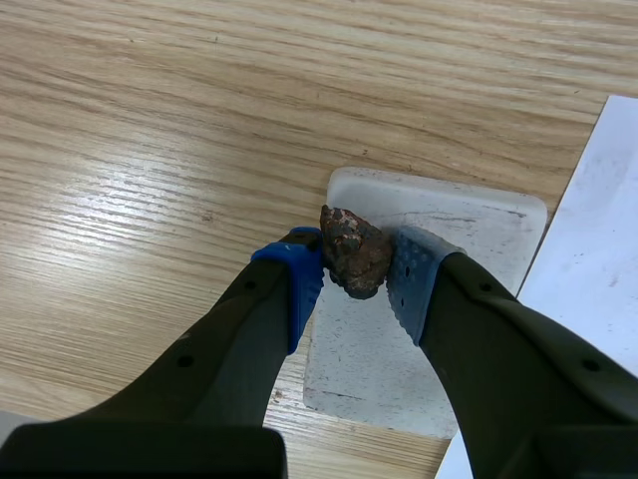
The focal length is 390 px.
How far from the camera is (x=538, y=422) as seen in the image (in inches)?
2.95

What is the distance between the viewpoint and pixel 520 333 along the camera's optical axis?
80mm

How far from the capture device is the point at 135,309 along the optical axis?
0.540 ft

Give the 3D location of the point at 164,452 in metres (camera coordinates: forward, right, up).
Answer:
(0.049, -0.020, -0.026)

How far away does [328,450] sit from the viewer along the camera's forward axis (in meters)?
0.188

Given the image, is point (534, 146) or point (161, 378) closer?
point (161, 378)

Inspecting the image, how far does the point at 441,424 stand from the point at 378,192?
97mm

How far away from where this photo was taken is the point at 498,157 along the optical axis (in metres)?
0.113

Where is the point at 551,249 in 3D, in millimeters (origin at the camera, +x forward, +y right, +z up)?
(123, 72, -1)

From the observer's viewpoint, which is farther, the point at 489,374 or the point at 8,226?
the point at 8,226

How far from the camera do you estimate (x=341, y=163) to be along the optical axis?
0.398ft

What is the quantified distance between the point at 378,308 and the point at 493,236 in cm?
4.2

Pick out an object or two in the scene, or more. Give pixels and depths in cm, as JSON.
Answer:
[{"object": "white streak plate", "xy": [469, 225], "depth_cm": 11.0}, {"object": "mineral", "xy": [354, 251], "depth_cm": 12.7}]

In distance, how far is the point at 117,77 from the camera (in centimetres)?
12.0

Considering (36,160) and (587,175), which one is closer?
(587,175)

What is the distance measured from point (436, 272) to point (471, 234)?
0.015 metres

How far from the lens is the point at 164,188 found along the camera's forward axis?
5.32 inches

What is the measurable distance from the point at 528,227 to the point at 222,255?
0.101 meters
